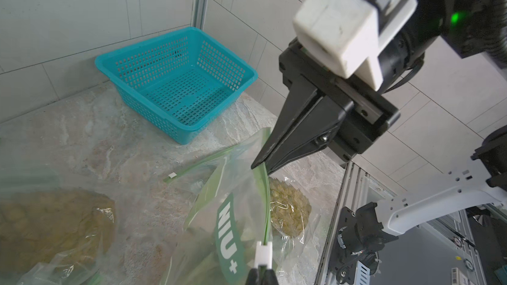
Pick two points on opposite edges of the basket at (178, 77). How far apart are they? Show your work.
Real span ≈ 26.8 cm
Opposite edges: (144, 41), (218, 115)
Span in pixels = √((218 - 144)² + (115 - 41)²) = 105 px
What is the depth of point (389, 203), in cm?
44.0
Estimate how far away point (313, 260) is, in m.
0.49
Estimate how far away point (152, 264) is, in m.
0.36
